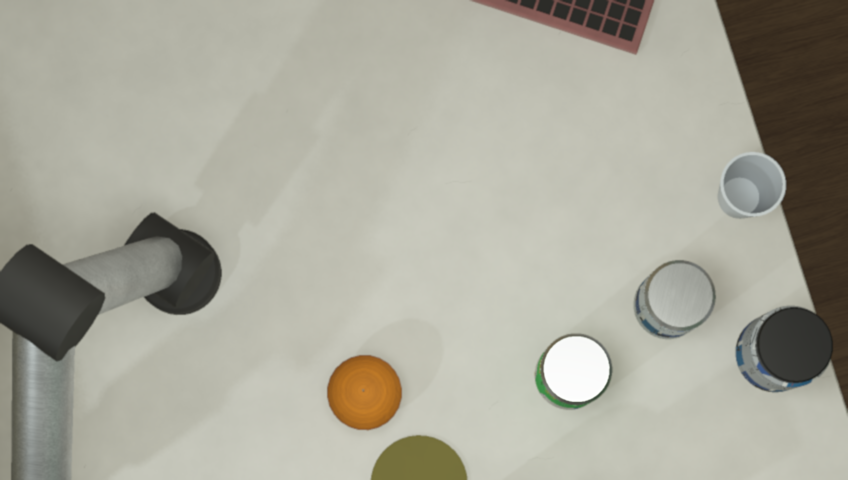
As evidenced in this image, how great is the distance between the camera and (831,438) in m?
2.044

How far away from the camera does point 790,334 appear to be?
1935 millimetres

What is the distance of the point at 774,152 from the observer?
9.956 feet

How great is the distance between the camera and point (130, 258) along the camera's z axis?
1769mm

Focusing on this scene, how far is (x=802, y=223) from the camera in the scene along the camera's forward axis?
301.9 centimetres

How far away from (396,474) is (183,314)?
0.287 meters

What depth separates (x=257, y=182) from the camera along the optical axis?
208.1 cm

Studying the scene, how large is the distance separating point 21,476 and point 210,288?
1.388 feet

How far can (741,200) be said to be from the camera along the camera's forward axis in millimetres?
2075

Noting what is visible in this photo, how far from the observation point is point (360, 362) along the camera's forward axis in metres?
1.993

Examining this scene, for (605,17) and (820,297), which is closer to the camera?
(605,17)

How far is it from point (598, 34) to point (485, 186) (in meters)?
0.209

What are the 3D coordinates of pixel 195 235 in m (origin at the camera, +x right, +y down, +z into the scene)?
(-0.245, -0.005, 2.040)

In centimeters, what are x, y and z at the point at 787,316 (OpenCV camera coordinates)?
(37.1, 7.8, 193.8)

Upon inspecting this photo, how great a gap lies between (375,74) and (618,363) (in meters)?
0.414

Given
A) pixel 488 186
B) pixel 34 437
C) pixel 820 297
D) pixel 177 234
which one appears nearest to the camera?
pixel 34 437

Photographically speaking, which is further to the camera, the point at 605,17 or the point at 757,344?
the point at 605,17
